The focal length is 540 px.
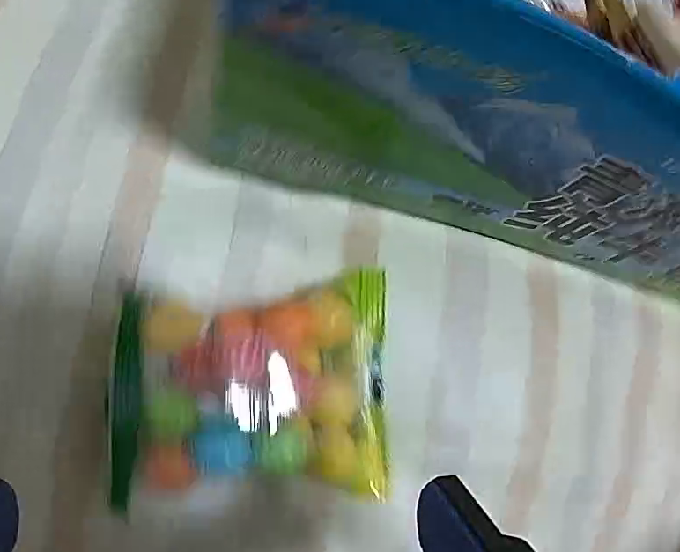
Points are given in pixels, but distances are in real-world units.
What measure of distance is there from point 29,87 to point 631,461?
27.4 centimetres

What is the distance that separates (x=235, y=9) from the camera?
0.097 metres

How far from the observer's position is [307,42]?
10.4cm

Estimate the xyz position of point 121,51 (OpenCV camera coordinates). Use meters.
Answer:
(-0.075, -0.084, 0.174)

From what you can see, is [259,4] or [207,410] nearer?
[259,4]

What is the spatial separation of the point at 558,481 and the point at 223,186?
0.535ft

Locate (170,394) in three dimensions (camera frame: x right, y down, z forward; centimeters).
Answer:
(-4.7, 3.3, 14.4)

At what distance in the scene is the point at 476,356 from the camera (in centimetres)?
18.5

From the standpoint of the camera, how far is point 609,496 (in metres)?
0.190

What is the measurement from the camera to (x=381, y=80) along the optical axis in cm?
11.2

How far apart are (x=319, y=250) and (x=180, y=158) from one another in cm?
5.5

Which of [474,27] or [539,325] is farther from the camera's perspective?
[539,325]

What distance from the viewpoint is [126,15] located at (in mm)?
178

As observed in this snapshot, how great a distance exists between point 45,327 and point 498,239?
6.20 inches

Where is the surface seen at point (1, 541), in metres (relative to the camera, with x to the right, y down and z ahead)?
(-0.063, 0.052, 0.080)

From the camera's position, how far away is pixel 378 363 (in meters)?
0.168

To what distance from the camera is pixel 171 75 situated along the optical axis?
0.581 ft

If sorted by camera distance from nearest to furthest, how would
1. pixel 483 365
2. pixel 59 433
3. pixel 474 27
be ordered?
pixel 474 27
pixel 59 433
pixel 483 365

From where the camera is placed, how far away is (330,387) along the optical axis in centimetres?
15.9

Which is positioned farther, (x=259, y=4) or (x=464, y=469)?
(x=464, y=469)

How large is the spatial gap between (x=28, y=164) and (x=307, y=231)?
96 millimetres

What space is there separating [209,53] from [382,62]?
10.2 cm

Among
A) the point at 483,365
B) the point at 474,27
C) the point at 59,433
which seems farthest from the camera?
the point at 483,365
